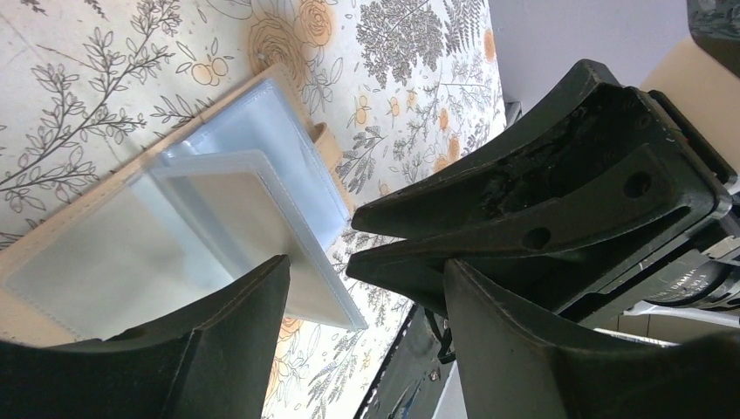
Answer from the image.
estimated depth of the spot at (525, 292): 0.15 m.
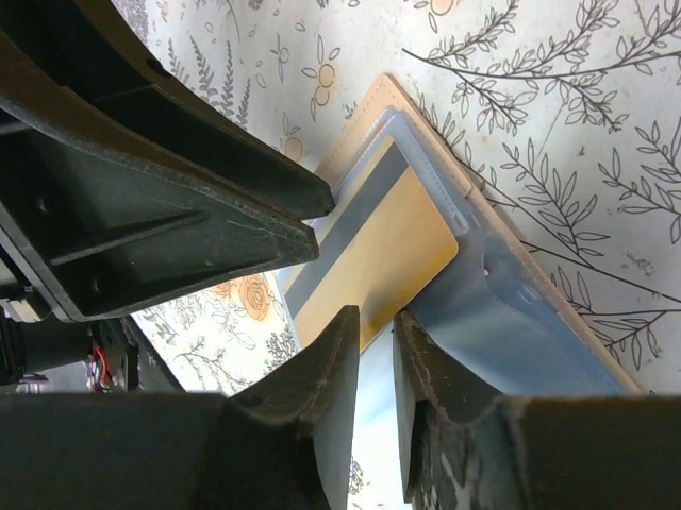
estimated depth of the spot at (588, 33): 0.11 m.
